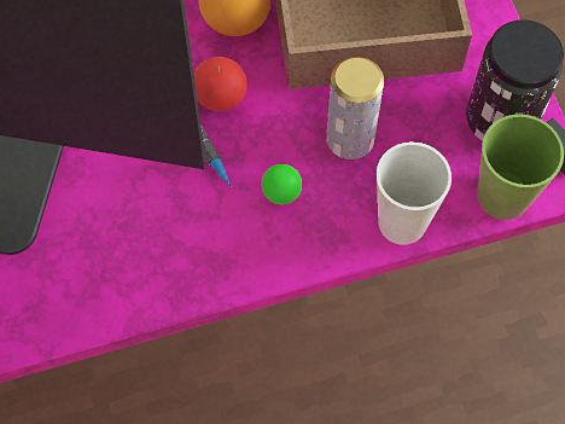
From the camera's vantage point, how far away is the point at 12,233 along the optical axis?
116.9 centimetres

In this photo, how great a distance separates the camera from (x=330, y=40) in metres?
1.275

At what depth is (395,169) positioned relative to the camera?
3.704 ft

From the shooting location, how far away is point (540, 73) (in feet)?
3.599

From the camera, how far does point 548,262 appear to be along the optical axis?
2.106 metres

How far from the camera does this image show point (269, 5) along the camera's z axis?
1.249 m

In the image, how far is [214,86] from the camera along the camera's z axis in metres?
1.194

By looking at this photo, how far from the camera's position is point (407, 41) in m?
1.190
